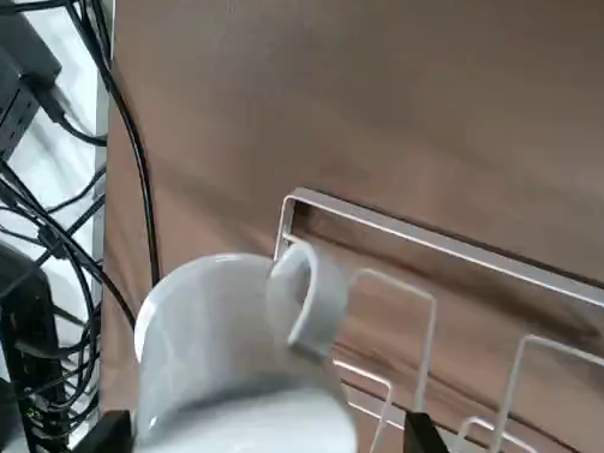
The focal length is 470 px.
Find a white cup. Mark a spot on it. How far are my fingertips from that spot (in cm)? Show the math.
Where the fingertips would meet: pixel (270, 419), depth ~ 15.6 cm
White cup: pixel (246, 447), depth ~ 12.9 cm
Ahead = object depth - fingertip depth = 12.9 - 15.6 = -2.7 cm
Right of the fingertips ~ -0.5 cm
Down from the fingertips ~ -0.1 cm
Total distance = sqrt(ahead**2 + right**2 + down**2) = sqrt((-2.7)**2 + (-0.5)**2 + (-0.1)**2) = 2.7 cm
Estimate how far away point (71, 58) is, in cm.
30.8
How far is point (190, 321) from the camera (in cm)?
15.1
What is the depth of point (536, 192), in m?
0.216
